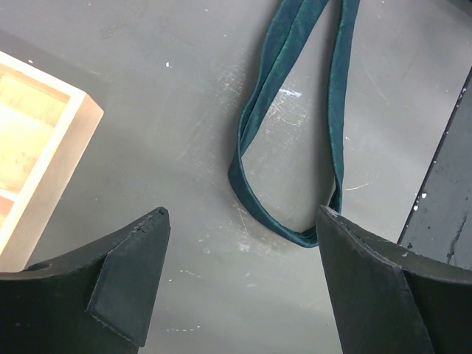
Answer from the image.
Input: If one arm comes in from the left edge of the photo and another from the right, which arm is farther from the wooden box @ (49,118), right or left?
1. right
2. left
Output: 1. right
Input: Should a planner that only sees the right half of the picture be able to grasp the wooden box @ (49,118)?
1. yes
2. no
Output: 2. no
